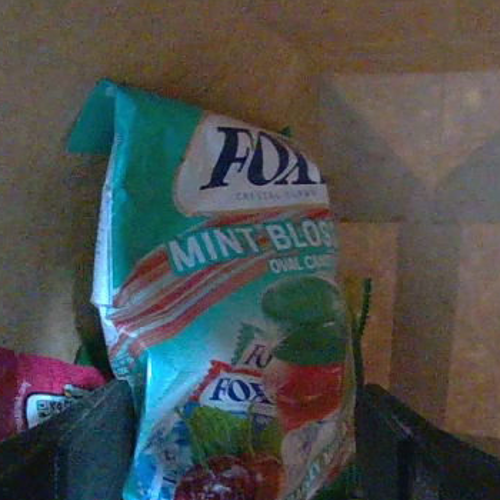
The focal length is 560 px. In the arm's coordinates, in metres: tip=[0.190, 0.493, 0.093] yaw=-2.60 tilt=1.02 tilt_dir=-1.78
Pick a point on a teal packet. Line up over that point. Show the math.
Teal packet: at (217, 297)
Spot straight below the gripper: (243, 383)
Error right in the picture ≈ -0.003 m
Error up in the picture ≈ 0.023 m
Picture right, in the arm's axes = (cos(yaw), sin(yaw)) = (cos(-2.60), sin(-2.60)) = (-0.857, -0.516)
Picture up, in the arm's axes = (-sin(yaw), cos(yaw)) = (0.516, -0.857)
Move = error right × picture right + error up × picture up = -0.003 × (-0.857, -0.516) + 0.023 × (0.516, -0.857) = (0.014, -0.018) m
New position = tip + move = (0.190, 0.493) + (0.014, -0.018) = (0.204, 0.475) m
Length of the move = √(0.014² + (-0.018)²) = 0.023 m
Lined up already (within 0.02 m)? 0.023 ≥ 0.02, so no
